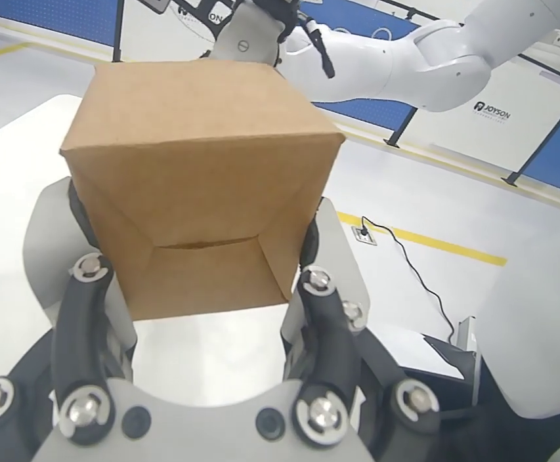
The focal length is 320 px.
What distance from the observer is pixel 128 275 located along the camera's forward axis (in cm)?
10.6

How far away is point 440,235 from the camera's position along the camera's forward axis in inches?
88.56

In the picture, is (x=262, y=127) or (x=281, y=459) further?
(x=262, y=127)

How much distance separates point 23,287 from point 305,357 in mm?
316

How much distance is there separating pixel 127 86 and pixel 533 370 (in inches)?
19.50

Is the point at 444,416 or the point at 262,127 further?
the point at 444,416

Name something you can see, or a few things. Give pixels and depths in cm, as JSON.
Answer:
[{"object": "brown carton", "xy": [199, 146], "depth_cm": 8.3}]

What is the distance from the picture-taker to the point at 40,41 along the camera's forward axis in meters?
2.39

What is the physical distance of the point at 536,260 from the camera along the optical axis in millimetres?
424

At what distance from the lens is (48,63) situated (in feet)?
6.91

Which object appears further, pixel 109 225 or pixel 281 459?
pixel 109 225

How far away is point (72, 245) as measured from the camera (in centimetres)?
8.4

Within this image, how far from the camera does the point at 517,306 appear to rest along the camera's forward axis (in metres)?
0.43

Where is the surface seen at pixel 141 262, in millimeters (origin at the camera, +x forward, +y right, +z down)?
(104, -48, 12)

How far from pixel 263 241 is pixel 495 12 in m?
0.48

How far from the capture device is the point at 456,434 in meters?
0.69

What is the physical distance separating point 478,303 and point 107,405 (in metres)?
2.07

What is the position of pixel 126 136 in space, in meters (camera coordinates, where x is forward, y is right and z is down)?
(0.078, -0.041, -0.026)
